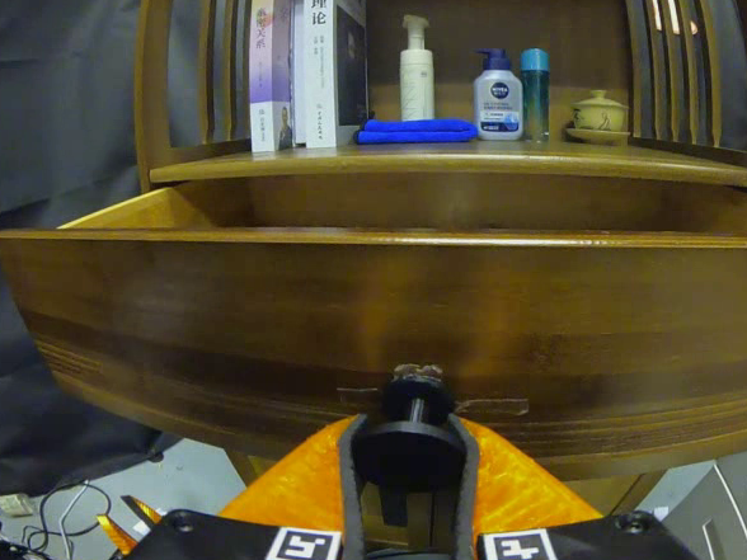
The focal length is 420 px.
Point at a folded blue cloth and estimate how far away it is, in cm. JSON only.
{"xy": [416, 130], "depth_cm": 44.5}
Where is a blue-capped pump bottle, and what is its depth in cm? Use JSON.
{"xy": [498, 95], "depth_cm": 46.7}
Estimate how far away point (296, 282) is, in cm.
14.2
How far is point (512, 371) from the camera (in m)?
0.147
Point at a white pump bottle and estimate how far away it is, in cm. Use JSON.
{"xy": [417, 70], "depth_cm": 47.2}
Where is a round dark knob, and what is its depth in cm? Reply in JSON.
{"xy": [410, 445], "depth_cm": 11.2}
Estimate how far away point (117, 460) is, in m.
0.727
